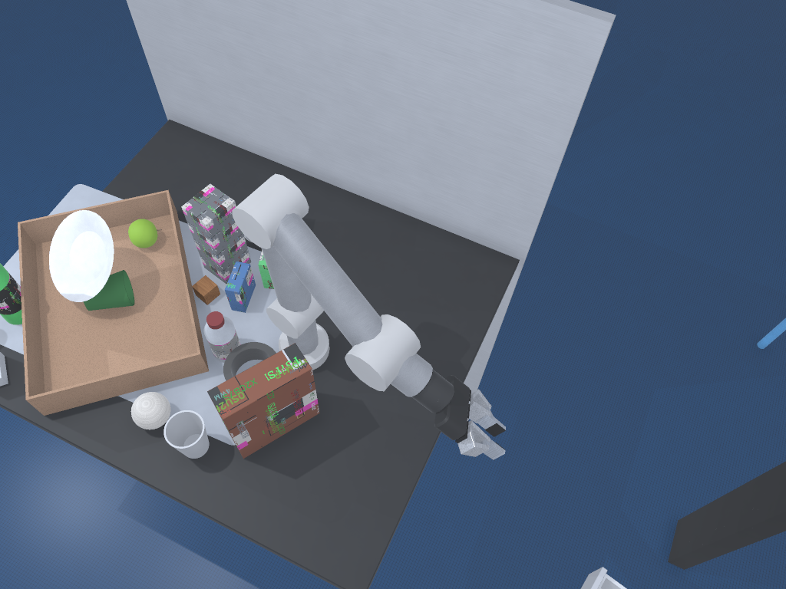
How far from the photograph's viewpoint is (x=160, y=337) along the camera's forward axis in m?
1.291

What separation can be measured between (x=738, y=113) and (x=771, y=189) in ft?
1.428

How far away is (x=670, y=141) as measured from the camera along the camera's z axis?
283.0 centimetres

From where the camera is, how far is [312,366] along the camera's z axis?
1250 mm

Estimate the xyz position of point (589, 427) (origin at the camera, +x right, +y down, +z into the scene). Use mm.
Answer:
(642, 434, 2152)

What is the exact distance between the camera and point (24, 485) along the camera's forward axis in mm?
1993

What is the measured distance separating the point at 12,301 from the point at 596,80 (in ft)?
8.576

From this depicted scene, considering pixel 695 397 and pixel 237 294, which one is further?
pixel 695 397

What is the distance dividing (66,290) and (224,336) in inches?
13.64

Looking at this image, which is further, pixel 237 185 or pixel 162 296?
pixel 237 185

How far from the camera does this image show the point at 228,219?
1.234 metres

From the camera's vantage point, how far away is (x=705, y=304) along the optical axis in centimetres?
241.2

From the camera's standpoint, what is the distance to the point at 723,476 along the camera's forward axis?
82.02 inches

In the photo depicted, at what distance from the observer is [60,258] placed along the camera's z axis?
4.244 feet

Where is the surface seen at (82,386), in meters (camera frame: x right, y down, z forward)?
(-0.545, 0.161, 1.160)

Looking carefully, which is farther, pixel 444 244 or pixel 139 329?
pixel 444 244

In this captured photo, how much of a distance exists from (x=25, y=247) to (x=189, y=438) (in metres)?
0.532
